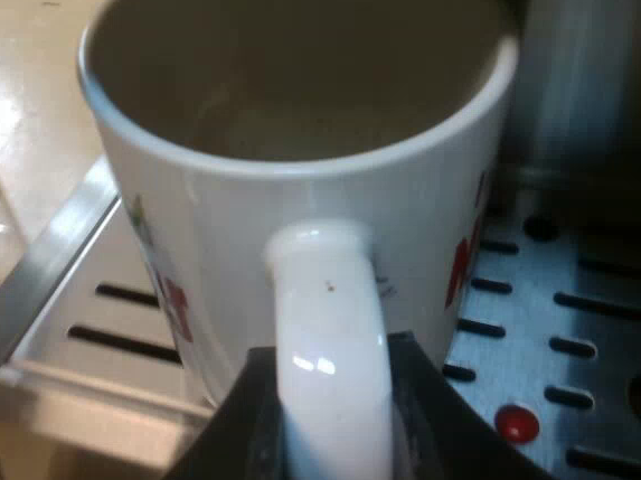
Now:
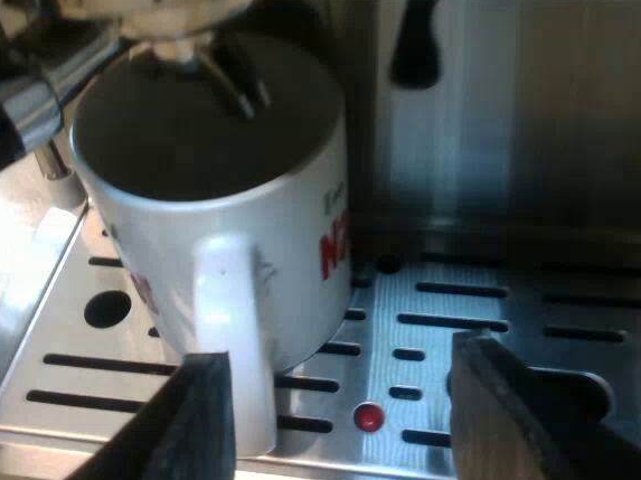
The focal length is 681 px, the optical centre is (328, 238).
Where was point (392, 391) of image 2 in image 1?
[549, 392]
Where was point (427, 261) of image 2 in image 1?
[599, 232]
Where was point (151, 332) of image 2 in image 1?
hidden
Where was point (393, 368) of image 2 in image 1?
[550, 363]
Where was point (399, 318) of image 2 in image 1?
[558, 299]
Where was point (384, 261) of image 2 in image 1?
[533, 224]
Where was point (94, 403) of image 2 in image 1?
[151, 353]
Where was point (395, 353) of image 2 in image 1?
[553, 343]
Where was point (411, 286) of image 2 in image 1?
[574, 261]
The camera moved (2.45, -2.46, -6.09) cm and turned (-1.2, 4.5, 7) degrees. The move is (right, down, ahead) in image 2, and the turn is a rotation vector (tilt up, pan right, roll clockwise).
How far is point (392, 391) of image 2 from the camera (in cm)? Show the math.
In image 1: (549, 392)
Lens distortion: small
Corrected for the turn = (549, 392) rotated by (1.2, -4.5, -7) degrees = (506, 350)
Disparity in x = 506 − 392 = 114 px
Pixels from centre = 506 − 328 = 178 px
Depth = (focal length × move right − pixels from centre × move ahead) / disparity = (681 × 2.45 − 178 × (-6.09)) / 114 = (1668.45 − (-1084.02)) / 114 = 2752.47 / 114 = 24.1 cm
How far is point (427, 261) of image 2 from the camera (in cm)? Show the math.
In image 1: (599, 232)
Lens distortion: small
Corrected for the turn = (599, 232) rotated by (1.2, -4.5, -7) degrees = (536, 189)
Disparity in x = 536 − 427 = 109 px
Pixels from centre = 536 − 328 = 208 px
Depth = (focal length × move right − pixels from centre × move ahead) / disparity = (681 × 2.45 − 208 × (-6.09)) / 109 = (1668.45 − (-1266.72)) / 109 = 2935.17 / 109 = 26.9 cm
